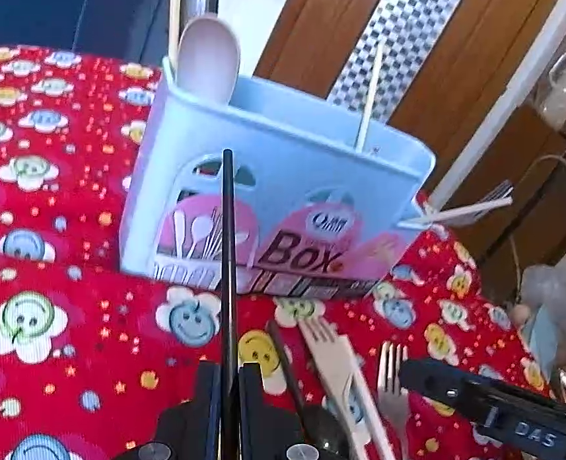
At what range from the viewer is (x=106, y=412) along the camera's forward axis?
15.0cm

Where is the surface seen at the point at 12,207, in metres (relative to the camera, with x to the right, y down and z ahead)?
(-0.166, -0.018, 0.213)

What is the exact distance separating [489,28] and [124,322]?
1593 mm

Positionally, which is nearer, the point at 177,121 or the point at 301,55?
the point at 177,121

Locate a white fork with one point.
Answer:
(467, 209)

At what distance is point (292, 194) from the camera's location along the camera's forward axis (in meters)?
0.205

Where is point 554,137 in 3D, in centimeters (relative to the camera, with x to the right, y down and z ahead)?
(81.0, -29.0, 99.5)

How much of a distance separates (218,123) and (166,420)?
0.125 m

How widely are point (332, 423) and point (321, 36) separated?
1.497 m

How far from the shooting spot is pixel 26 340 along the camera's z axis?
154 mm

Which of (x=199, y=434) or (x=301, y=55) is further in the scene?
(x=301, y=55)

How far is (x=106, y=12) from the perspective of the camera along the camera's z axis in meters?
0.866

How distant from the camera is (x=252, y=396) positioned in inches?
3.95

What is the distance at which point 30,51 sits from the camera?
36.7 cm

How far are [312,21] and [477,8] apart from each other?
0.634 metres

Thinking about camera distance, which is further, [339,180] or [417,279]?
[417,279]

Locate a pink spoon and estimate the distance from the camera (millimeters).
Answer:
[209, 57], 154 millimeters

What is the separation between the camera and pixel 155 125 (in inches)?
7.37

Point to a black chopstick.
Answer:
(227, 278)

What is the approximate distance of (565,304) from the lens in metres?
0.540

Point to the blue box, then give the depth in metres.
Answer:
[275, 186], 0.200 metres
